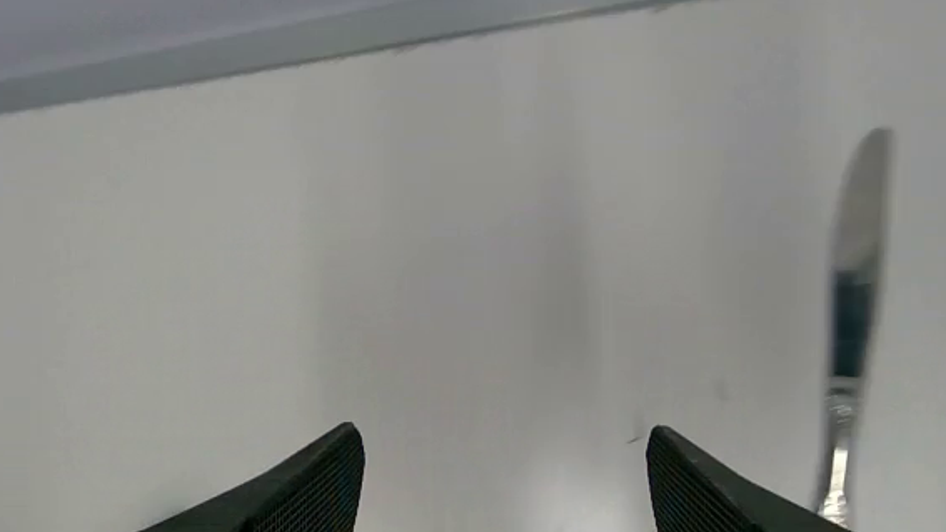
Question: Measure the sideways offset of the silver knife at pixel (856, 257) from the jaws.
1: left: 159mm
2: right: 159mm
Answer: 2

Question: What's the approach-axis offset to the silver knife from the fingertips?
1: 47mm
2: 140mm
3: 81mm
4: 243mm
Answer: 2

